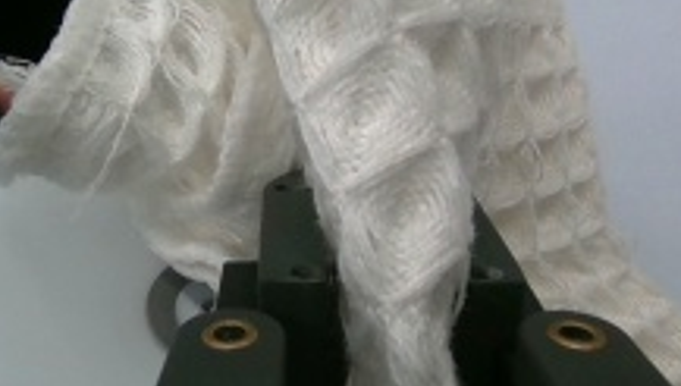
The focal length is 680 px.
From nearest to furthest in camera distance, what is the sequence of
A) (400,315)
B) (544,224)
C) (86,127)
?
(400,315), (86,127), (544,224)

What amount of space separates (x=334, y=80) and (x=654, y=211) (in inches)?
7.58

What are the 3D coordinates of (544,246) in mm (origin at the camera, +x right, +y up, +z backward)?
(41, -11, -139)

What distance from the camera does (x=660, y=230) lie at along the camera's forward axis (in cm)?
23.4

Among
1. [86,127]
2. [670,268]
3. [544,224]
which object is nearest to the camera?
[86,127]

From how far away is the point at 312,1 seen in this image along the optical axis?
8.3cm

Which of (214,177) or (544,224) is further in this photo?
(544,224)

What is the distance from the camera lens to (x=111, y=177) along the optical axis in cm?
10.9

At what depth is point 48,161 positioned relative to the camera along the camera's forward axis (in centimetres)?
10.7

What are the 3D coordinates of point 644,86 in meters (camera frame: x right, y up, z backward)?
(0.123, 0.043, -0.282)

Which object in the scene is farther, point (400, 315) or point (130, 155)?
point (130, 155)

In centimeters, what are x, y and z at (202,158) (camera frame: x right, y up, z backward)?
(-2.2, 0.6, -10.8)

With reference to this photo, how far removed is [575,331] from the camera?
0.247 ft

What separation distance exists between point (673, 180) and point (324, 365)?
0.205 meters

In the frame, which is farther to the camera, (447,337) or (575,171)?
(575,171)

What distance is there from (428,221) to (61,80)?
0.060 metres

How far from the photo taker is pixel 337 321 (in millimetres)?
82

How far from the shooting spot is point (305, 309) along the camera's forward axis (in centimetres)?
7.9

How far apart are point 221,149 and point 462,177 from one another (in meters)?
0.043

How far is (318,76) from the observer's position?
82 millimetres

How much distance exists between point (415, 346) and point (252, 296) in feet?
0.071

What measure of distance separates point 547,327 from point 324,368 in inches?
1.01

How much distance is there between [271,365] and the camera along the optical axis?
6.7cm
